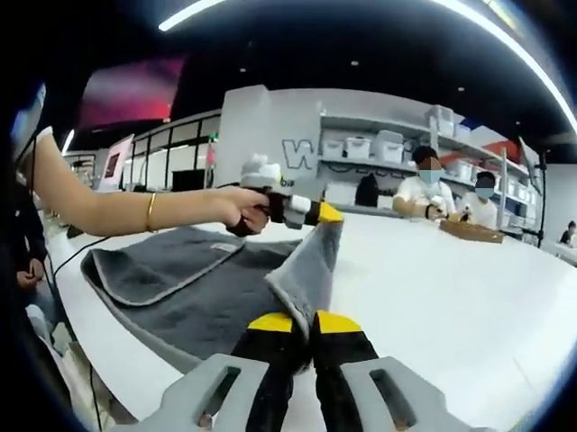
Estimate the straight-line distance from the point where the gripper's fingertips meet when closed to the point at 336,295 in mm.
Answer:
122

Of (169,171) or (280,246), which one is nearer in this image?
(280,246)

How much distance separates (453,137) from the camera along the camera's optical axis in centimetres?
171.5

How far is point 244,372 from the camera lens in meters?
0.051

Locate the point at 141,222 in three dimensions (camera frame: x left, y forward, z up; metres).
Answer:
(0.222, 0.199, 0.003)

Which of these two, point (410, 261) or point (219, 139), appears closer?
point (410, 261)

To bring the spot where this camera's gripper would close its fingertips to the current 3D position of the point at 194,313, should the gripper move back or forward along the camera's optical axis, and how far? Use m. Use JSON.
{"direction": "forward", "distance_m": 0.036}

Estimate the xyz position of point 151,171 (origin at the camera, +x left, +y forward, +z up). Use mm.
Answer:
(3840, 3679, 1384)

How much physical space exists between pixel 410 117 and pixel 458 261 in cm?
298.4

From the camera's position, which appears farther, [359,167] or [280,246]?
[359,167]

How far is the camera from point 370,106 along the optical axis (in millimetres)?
2402

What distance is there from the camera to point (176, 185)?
130.79 inches

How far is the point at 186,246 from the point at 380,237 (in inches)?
21.63

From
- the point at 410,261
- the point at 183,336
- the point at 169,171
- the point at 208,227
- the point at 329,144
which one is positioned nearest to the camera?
the point at 183,336

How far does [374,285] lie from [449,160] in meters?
3.177

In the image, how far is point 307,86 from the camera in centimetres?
252.0

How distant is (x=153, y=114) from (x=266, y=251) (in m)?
0.783

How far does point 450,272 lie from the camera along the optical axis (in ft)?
0.981

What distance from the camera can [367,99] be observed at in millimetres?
2393

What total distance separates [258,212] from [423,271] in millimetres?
330

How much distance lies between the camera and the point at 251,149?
2698mm

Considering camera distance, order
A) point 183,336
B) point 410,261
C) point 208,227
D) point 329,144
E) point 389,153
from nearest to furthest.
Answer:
1. point 183,336
2. point 410,261
3. point 208,227
4. point 389,153
5. point 329,144

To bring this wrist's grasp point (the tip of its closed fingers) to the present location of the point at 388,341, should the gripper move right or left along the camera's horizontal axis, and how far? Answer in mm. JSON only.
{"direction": "right", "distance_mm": 76}

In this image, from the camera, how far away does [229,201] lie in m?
0.266

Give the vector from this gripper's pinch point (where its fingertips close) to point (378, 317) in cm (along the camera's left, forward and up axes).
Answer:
(-7.9, 6.1, -5.2)

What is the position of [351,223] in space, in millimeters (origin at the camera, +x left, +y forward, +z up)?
(-217, 786, 5)

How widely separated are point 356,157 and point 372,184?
490 mm
